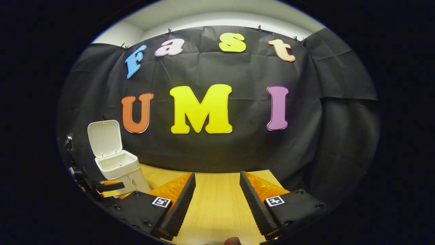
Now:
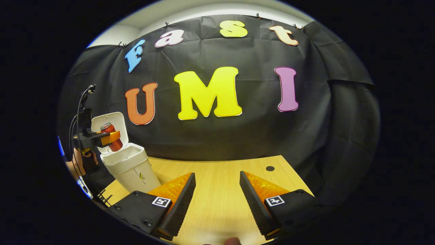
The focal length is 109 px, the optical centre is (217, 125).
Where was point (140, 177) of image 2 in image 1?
[133, 183]
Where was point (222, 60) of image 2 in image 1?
[218, 76]
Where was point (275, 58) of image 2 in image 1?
[269, 76]
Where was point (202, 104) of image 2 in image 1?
[194, 120]
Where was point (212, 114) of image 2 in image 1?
[204, 130]
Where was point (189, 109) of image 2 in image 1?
[181, 123]
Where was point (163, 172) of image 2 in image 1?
[155, 179]
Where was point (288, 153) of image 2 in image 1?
[275, 168]
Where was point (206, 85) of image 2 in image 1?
[200, 102]
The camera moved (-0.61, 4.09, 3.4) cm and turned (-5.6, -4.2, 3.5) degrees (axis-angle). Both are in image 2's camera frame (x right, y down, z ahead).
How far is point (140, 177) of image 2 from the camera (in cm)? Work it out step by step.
Match in image 1: (133, 183)
Lens distortion: too large to triangulate
Depth by eye ≈ 31.0 cm
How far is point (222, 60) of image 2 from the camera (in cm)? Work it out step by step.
Match in image 1: (218, 76)
Lens distortion: too large to triangulate
Depth by eye ≈ 51.8 cm
